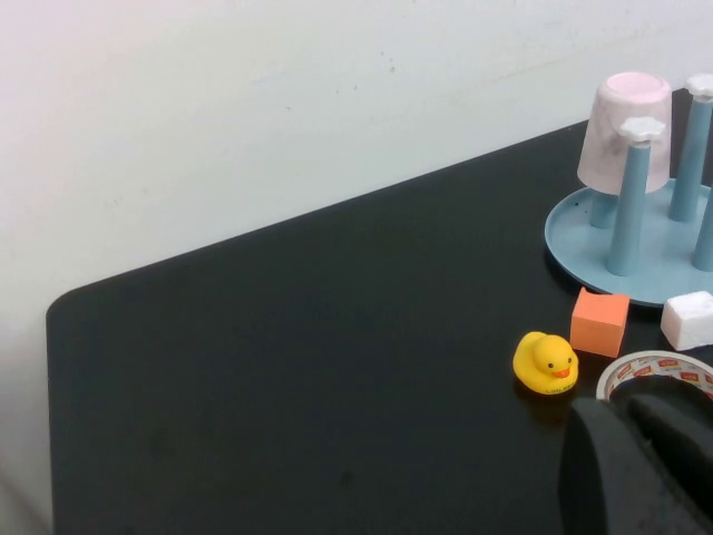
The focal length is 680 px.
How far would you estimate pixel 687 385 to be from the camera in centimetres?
50.9

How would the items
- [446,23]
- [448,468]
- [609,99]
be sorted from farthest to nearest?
[446,23] → [609,99] → [448,468]

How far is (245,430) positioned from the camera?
0.509m

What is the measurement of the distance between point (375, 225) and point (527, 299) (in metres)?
0.184

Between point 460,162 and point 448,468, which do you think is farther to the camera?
point 460,162

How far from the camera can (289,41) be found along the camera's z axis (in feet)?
2.065

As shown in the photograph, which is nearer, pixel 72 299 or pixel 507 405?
pixel 507 405

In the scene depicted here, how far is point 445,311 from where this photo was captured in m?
0.588

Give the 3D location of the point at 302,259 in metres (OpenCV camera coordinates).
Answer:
(-0.056, -0.015, 0.668)

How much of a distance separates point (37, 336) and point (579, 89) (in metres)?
0.661

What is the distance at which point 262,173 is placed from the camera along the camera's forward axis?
68.9 cm

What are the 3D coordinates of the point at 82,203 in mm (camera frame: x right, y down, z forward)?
(-253, -65, 625)

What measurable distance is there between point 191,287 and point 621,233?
394 millimetres

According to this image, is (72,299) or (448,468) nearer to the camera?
(448,468)

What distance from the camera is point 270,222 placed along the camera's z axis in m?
0.724

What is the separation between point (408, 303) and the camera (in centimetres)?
60.1

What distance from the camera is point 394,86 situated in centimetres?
70.3

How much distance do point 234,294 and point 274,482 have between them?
21.4 cm

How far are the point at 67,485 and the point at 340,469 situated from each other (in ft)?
0.644

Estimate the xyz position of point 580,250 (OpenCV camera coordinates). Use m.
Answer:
(0.207, -0.022, 0.634)

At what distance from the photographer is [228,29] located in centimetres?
60.0

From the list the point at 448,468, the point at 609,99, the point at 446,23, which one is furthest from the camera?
the point at 446,23

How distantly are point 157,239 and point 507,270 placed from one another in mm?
342
